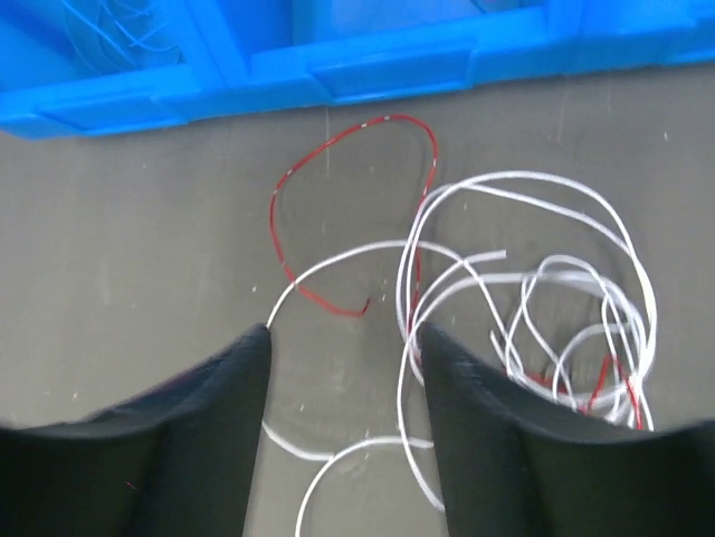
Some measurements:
Pixel <87, 19> has a depth from the camera of 28cm.
Taking depth into account, pixel <102, 389> and pixel <87, 19> are 24cm apart.
A string stretched from pixel <525, 145> to pixel <345, 159> would measure 10cm.
Pixel <345, 159> has a depth from the camera of 25cm.
Of pixel <697, 387> and pixel <102, 389>, the camera is farther from pixel <102, 389>.
Between pixel <525, 145> and pixel <95, 332>, the greater distance from the camera belongs to pixel <95, 332>.
The scene depth at pixel <406, 355> is 23cm.
Measured in 3D, the distance from pixel <697, 387> to pixel <406, 355> is 14cm.
